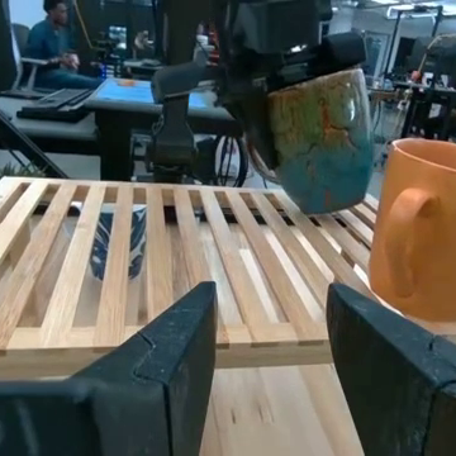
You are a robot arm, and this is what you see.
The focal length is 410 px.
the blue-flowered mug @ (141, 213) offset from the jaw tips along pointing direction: 10.7 inches.
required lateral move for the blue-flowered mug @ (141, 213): Left.
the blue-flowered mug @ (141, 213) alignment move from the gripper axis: Left: 3.9 inches, down: 2.5 inches.
